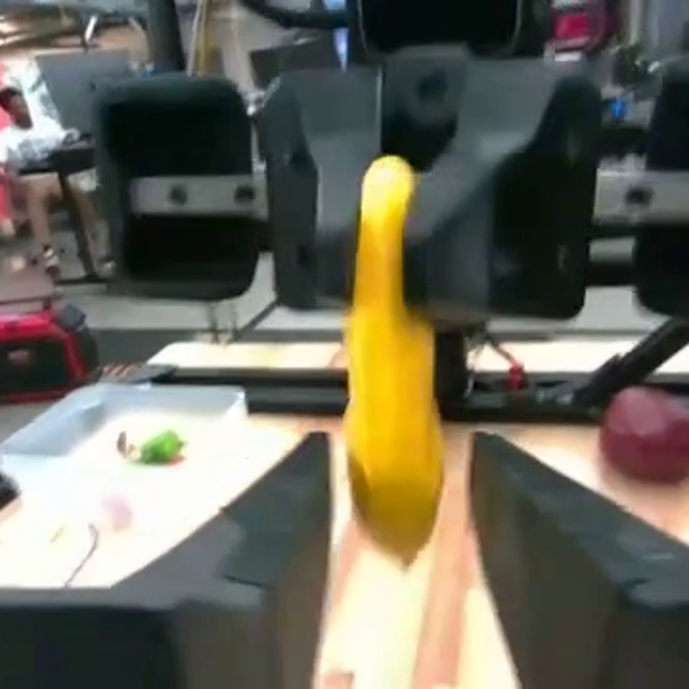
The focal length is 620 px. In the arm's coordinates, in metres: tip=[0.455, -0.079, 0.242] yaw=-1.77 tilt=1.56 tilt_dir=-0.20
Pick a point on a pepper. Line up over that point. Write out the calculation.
Pepper: at (387, 364)
Where the gripper would land: (403, 458)
Gap right in the image ~ -0.002 m
Gap up in the image ~ -0.005 m (measured in the arm's xy plane; from this camera angle, the point appears above the landing spot)
Image right, in the arm's axes = (cos(yaw), sin(yaw)) = (cos(-1.77), sin(-1.77)) = (-0.198, -0.980)
Image up, in the arm's axes = (-sin(yaw), cos(yaw)) = (0.980, -0.198)
Move = gap right * image right + gap up * image up = -0.002 * (-0.198, -0.980) + (-0.005) * (0.980, -0.198) = (-0.005, 0.003) m
Goal = tip + move = (0.455, -0.079) + (-0.005, 0.003) = (0.450, -0.076) m
Distance to move = sqrt((-0.005)**2 + 0.003**2) = 0.006 m
Lined up before moving (within 0.02 m)? 0.006 < 0.02, so yes
